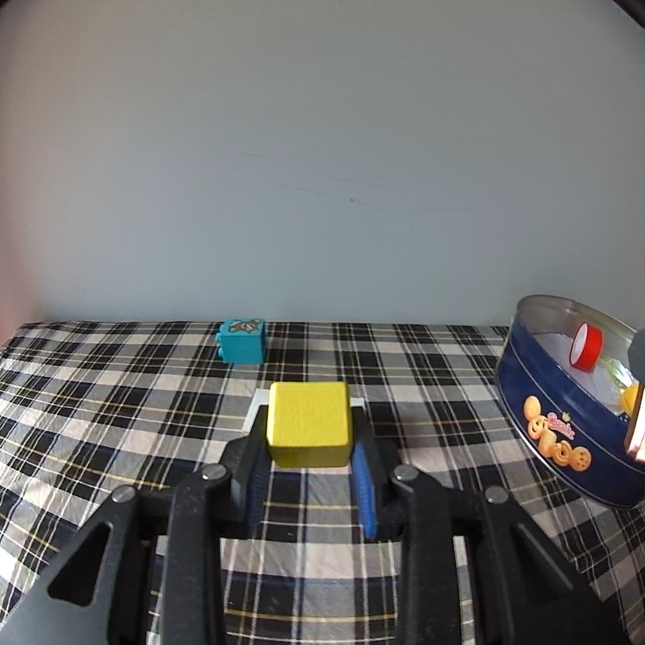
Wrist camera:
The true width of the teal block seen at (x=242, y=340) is 44 mm.
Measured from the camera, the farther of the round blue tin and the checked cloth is the checked cloth.
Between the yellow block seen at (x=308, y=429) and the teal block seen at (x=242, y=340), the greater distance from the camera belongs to the teal block.
